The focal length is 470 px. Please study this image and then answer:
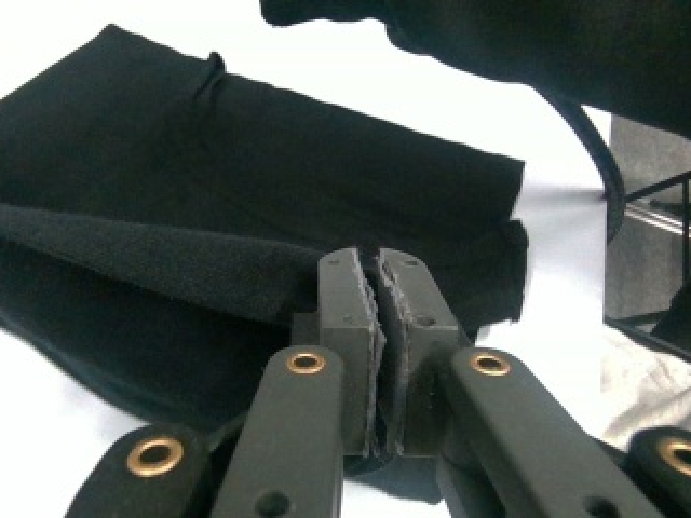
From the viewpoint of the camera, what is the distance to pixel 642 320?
37.26 inches

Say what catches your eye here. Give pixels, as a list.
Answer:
- black cloth [193,260]

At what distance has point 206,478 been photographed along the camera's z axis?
0.176ft

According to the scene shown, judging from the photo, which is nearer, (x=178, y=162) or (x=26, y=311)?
(x=26, y=311)

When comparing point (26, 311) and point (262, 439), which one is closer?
point (262, 439)

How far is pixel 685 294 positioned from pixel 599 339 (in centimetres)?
30.5

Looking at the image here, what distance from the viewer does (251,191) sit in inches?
10.75

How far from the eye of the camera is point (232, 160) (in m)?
0.287

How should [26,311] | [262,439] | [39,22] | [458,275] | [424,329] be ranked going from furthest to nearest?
[39,22] → [458,275] → [26,311] → [424,329] → [262,439]

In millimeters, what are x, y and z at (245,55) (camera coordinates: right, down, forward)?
(-79, -160, 362)

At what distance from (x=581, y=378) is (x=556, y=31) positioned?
0.159m

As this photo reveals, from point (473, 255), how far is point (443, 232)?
0.025 meters

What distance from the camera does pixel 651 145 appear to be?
4.991ft

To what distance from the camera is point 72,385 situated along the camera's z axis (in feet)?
0.645

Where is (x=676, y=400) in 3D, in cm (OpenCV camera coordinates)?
(20.7, 8.8, 30.0)

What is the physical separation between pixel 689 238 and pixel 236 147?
1.354 m

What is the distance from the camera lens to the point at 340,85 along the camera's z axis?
355 millimetres

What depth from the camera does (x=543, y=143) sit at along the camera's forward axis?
0.343 metres
